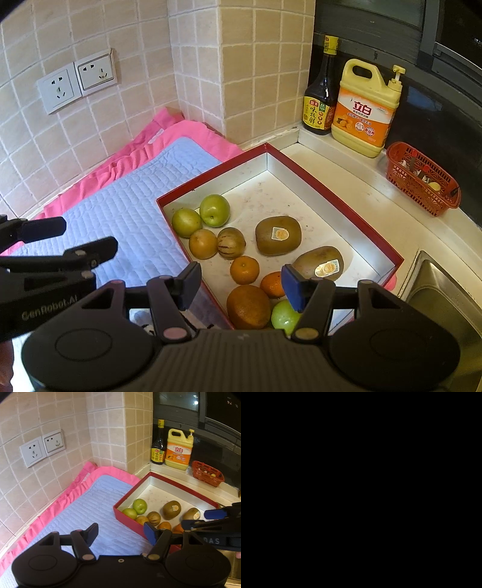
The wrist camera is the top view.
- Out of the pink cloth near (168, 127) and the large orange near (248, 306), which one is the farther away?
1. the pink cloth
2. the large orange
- 1. the pink cloth
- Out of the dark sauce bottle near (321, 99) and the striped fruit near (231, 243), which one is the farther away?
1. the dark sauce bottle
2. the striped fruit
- 1. the dark sauce bottle
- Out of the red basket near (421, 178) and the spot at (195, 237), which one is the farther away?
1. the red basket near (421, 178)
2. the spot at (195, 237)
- 1. the red basket near (421, 178)
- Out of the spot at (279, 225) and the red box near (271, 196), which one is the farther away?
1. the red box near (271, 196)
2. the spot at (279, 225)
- 1. the red box near (271, 196)
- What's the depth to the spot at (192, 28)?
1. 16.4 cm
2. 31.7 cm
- 2. 31.7 cm
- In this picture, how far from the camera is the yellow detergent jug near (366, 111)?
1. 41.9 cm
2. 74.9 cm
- 1. 41.9 cm
